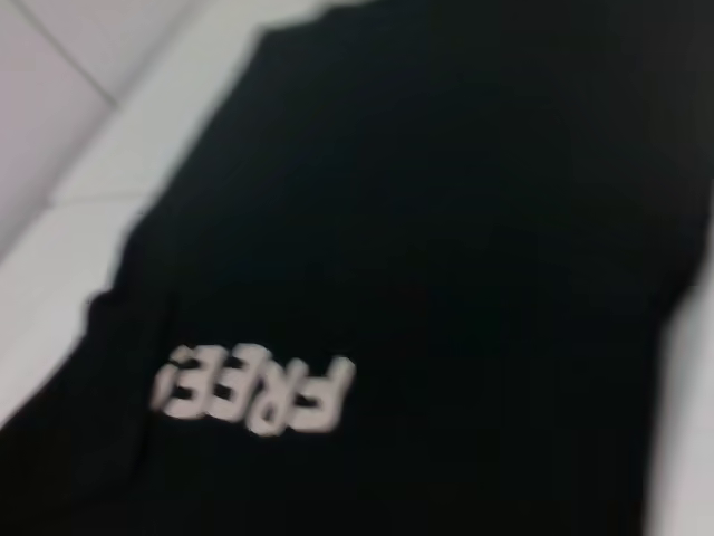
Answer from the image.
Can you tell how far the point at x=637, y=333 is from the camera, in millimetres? 311
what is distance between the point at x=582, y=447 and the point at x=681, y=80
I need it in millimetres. 232
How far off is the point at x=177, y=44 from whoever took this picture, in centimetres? 99
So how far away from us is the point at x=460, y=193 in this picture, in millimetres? 441
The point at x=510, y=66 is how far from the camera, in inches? 20
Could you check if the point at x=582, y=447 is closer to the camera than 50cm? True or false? true
